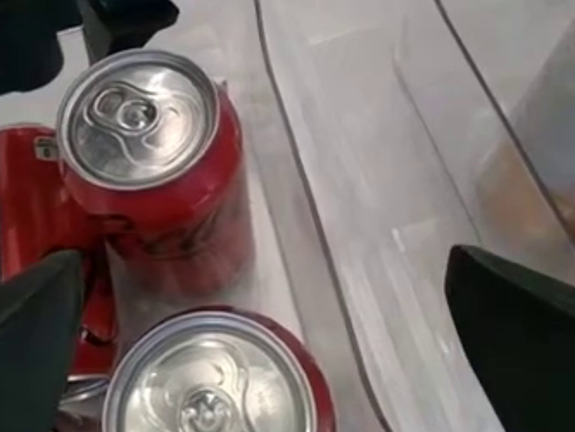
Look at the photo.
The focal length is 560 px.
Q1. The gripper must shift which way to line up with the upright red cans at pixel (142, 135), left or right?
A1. Left.

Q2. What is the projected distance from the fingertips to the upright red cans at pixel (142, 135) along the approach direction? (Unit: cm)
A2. About 8.8 cm, forward only.

